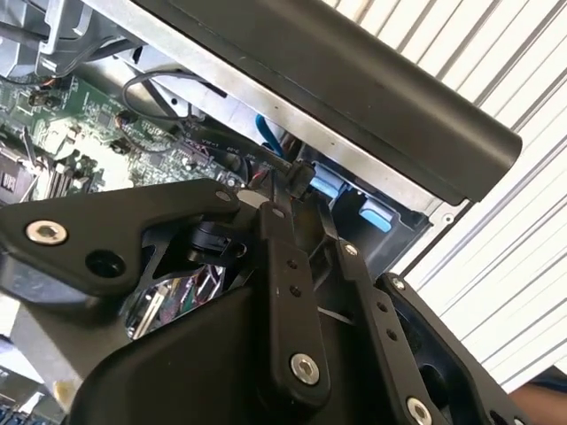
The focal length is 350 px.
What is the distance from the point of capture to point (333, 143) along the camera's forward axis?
15.1 centimetres

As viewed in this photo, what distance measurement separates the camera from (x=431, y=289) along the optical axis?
371 millimetres

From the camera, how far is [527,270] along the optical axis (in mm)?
344

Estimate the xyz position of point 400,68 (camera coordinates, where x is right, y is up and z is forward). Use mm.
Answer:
(48, 58, 141)

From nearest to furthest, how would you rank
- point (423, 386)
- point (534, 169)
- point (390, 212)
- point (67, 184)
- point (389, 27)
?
point (423, 386), point (390, 212), point (389, 27), point (534, 169), point (67, 184)

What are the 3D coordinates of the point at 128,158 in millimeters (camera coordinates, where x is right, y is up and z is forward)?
(-149, 52, 338)

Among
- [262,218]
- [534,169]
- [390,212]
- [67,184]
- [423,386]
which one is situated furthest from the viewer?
[67,184]

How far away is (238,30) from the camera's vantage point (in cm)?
13.9

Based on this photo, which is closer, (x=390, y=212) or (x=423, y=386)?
(x=423, y=386)

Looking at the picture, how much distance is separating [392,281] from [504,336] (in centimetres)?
35.5

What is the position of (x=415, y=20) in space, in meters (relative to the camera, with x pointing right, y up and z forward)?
(0.103, 0.148, 0.269)

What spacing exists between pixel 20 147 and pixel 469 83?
423mm

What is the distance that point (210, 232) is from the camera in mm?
101

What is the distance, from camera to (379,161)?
0.151 meters

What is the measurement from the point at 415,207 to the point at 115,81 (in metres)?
0.294

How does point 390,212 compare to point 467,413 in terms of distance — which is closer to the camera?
point 467,413

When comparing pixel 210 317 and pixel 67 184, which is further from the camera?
pixel 67 184

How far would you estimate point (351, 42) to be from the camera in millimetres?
138

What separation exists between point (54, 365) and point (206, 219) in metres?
0.049

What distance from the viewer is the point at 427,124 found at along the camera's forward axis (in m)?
0.143

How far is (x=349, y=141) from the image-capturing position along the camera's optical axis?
0.150 metres

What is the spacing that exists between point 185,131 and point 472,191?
0.802ft
